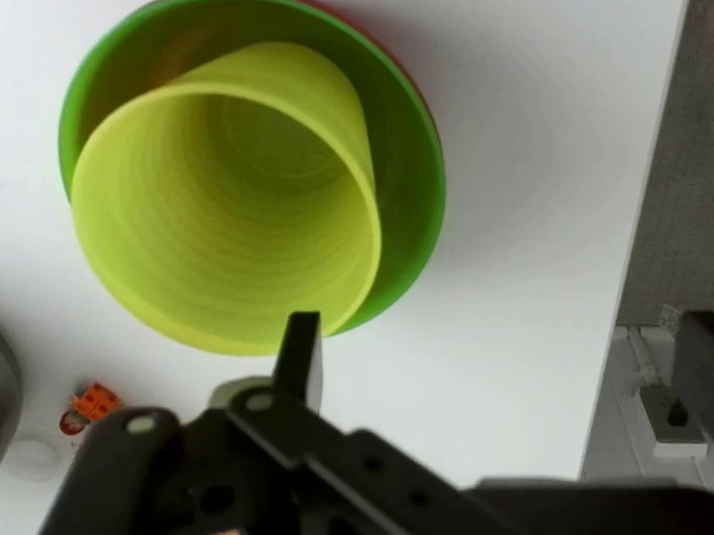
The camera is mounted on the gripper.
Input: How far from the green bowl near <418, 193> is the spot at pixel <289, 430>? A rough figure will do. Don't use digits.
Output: thirteen centimetres
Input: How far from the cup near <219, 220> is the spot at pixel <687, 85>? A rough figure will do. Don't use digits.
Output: ninety-nine centimetres
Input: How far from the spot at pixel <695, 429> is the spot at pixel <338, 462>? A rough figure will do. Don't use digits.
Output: one hundred twelve centimetres
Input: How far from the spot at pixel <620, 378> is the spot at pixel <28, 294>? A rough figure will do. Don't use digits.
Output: one hundred ten centimetres
